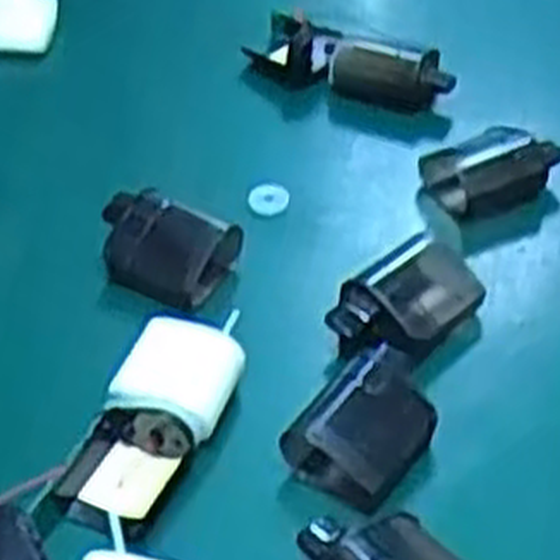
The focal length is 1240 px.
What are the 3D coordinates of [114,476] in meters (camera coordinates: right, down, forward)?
(-0.054, 0.064, 0.413)

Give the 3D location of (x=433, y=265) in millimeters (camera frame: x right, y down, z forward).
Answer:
(60, -6, 479)

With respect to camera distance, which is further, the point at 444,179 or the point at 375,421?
the point at 444,179

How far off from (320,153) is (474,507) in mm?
206

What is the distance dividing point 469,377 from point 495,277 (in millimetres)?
48

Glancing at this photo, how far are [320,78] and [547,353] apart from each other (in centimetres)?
19.3

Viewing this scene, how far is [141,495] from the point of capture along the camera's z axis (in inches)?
16.12

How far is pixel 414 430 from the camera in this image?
16.20 inches

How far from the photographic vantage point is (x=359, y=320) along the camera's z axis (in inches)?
17.61

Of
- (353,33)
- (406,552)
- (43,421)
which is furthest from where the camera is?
(353,33)

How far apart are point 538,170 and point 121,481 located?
0.713 ft

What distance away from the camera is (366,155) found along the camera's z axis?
552 mm

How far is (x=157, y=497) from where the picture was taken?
41.2 centimetres

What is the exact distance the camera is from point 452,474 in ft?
1.39

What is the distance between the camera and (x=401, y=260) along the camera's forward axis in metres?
0.46

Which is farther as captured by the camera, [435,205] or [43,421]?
[435,205]

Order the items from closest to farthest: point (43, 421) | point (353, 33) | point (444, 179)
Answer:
point (43, 421), point (444, 179), point (353, 33)

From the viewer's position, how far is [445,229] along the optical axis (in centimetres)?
51.4

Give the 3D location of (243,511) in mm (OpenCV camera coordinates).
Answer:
(-12, 78, 426)

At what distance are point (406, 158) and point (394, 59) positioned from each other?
0.193 feet

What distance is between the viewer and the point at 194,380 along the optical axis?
0.43m

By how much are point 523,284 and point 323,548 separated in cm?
15.8
